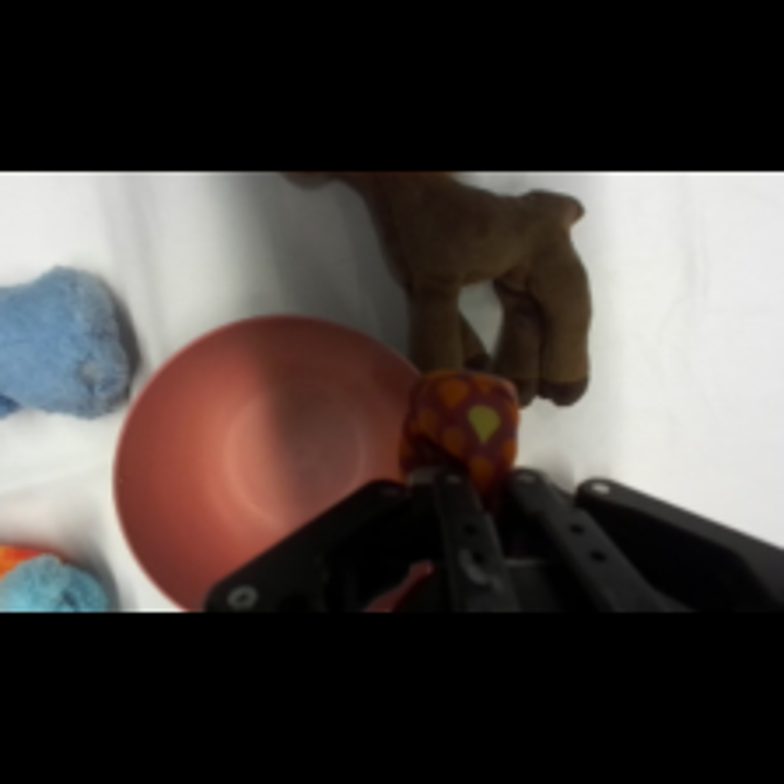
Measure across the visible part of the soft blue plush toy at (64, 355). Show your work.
Actual size ≈ 7.3 cm
Opposite edges: (64, 271), (64, 411)
Size in pixels = 411 - 271 = 140 px
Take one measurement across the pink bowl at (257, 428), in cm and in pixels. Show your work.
Actual size ≈ 16.4 cm
Opposite edges: (124, 524), (390, 350)
Size in pixels = sqrt((390 - 124)^2 + (524 - 350)^2) = 318 px
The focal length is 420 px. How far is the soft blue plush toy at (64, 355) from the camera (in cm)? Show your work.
Distance from the camera = focal length * actual size / size in pixels = 420 * 7.3 / 140 = 21.9 cm
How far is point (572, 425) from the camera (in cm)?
29.2
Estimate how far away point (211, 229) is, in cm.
25.2
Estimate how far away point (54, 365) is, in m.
0.209
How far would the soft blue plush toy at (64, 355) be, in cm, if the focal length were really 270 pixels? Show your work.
Distance from the camera = focal length * actual size / size in pixels = 270 * 7.3 / 140 = 14.1 cm
